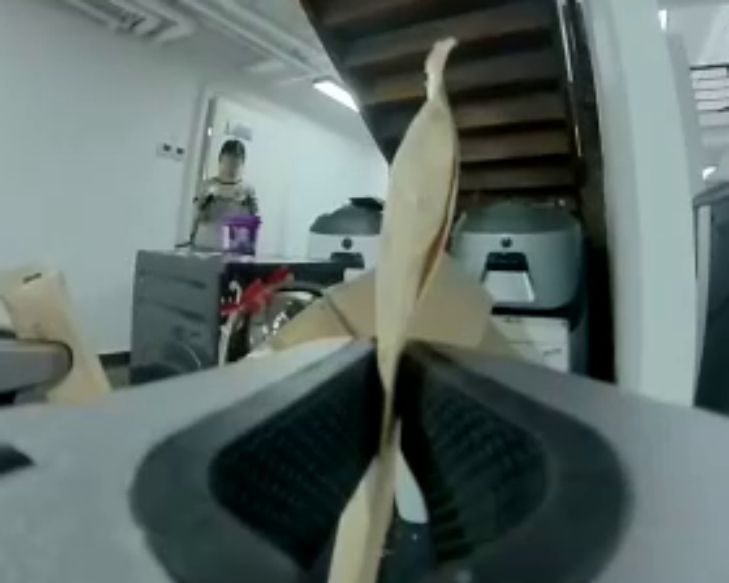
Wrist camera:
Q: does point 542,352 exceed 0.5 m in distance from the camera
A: Yes
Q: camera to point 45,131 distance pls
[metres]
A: 1.907 m
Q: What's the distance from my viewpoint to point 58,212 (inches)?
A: 83.1 in
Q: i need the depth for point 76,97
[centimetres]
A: 197.9 cm
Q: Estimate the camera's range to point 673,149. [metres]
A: 0.544 m
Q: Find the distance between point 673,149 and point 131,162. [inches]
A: 113.5 in
